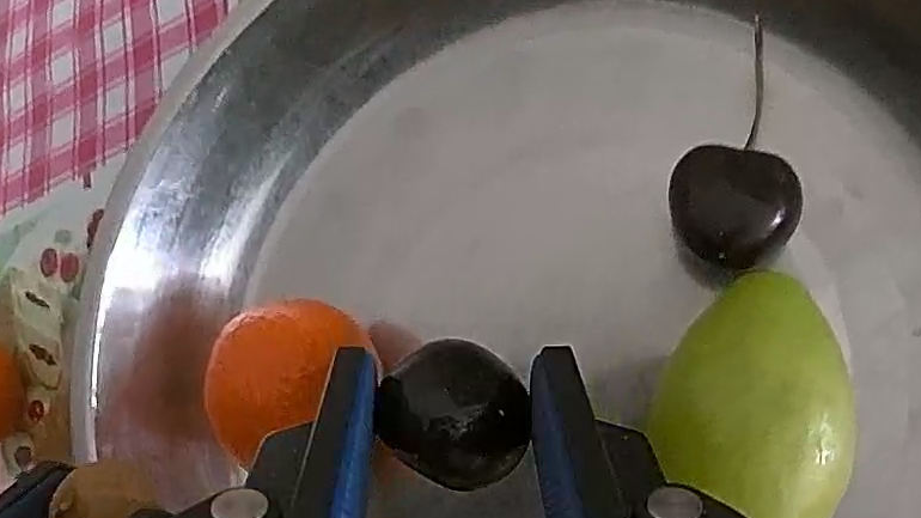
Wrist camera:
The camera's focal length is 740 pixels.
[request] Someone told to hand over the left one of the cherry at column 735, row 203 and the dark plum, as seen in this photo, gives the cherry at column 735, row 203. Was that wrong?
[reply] Yes
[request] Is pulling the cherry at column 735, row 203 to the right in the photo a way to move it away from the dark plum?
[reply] Yes
